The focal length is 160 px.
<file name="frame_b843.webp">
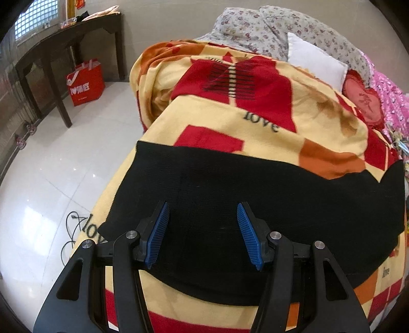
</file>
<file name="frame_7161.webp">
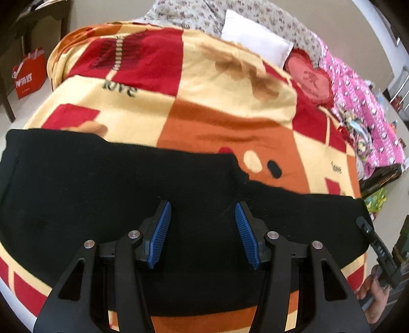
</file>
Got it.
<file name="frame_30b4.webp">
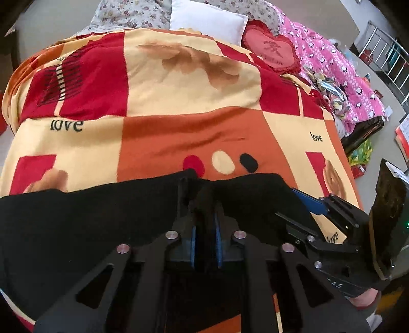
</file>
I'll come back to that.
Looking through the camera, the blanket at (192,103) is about 23.6 cm away.
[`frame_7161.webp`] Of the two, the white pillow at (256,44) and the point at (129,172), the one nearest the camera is the point at (129,172).
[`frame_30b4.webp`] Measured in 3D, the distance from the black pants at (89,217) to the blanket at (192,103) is 21.2 cm.
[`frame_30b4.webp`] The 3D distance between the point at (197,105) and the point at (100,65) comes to 18.2 cm.
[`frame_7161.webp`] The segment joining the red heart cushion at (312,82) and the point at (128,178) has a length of 100.0 cm.
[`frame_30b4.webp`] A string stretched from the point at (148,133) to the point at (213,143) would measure 8.7 cm.
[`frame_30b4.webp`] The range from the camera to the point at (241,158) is 21.3 cm.
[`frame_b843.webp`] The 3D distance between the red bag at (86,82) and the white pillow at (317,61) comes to 167.1 cm.
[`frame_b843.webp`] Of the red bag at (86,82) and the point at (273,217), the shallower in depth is the point at (273,217).
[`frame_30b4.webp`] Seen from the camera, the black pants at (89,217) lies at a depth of 10.8 cm.
